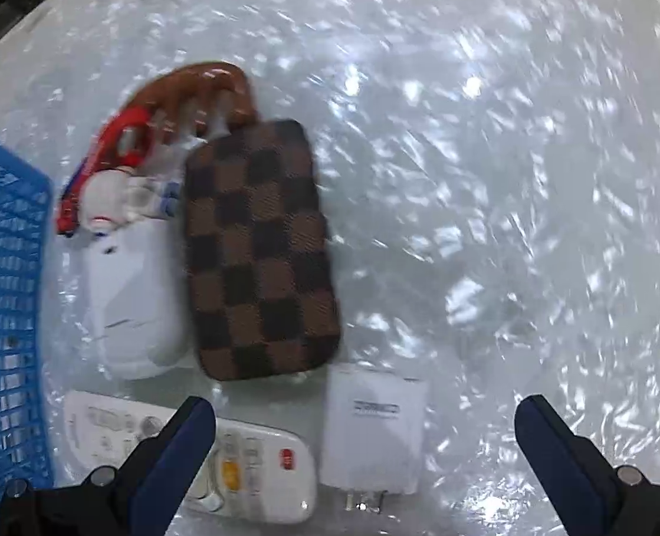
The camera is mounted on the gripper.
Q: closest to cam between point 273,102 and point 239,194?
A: Point 239,194.
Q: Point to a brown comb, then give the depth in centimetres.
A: 203,92, 17.2 cm
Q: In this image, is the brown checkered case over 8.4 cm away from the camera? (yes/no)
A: Yes.
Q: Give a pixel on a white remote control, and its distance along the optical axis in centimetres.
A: 251,464, 12.4 cm
